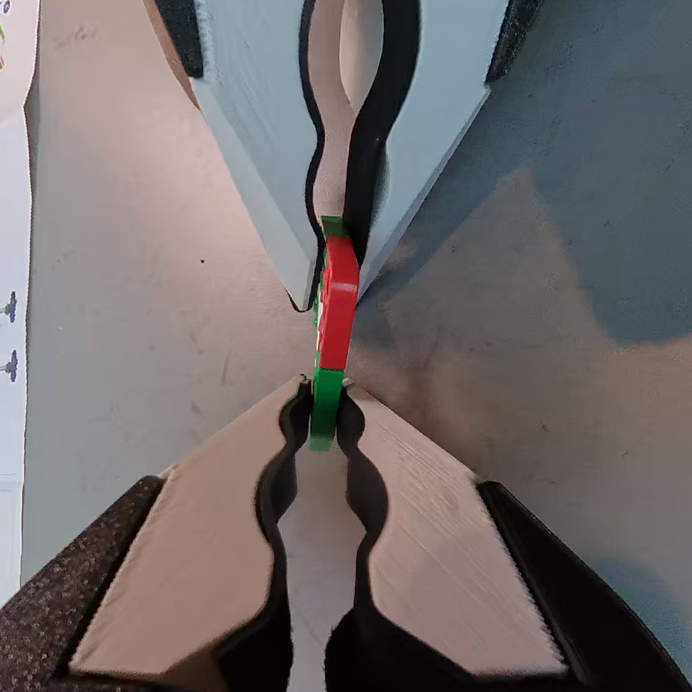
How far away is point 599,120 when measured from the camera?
0.139 m

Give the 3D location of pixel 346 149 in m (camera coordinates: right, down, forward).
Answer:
(-0.001, -0.059, 0.174)

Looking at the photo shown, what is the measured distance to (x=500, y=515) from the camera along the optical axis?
8.6cm

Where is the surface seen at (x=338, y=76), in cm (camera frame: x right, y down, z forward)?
(-0.3, -8.4, 18.3)

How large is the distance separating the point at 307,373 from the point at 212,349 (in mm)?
44

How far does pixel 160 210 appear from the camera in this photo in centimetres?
21.6

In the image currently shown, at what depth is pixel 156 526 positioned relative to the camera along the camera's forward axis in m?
0.080

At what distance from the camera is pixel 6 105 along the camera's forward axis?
0.957 ft

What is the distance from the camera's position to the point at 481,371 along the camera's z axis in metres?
0.137

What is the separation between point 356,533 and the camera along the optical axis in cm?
14.3

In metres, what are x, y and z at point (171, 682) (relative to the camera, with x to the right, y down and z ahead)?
(-0.022, 0.042, 0.055)

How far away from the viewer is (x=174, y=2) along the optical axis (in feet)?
0.326

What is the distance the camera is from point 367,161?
0.424 feet
